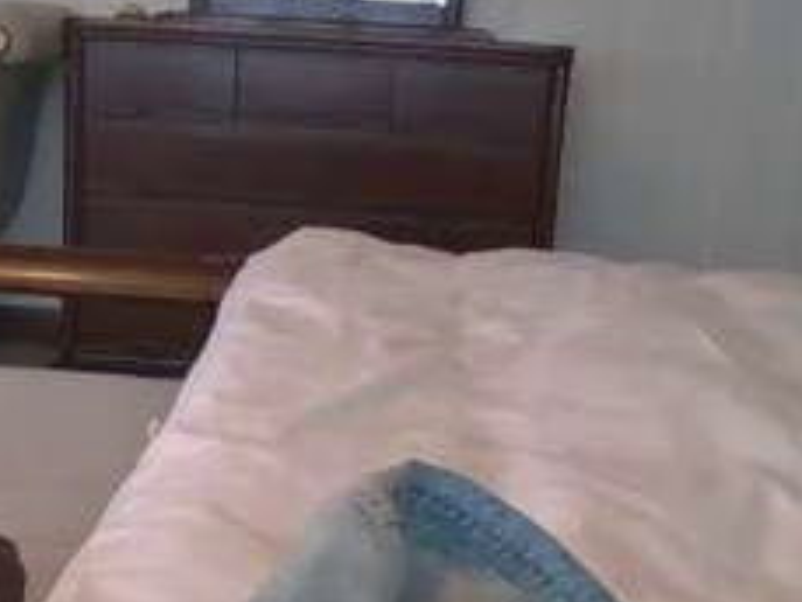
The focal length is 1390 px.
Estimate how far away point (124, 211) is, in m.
3.25
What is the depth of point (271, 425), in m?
0.94
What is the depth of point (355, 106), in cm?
317.6
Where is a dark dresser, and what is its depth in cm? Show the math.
Pixel: (215, 131)
Edges: (68, 136), (562, 136)
Span in pixels = 562 - 68 = 494 px
Physical span ~ 113.9 cm
Distance from the camera = focal length * physical span / span in pixels = 1390 * 113.9 / 494 = 320.5 cm
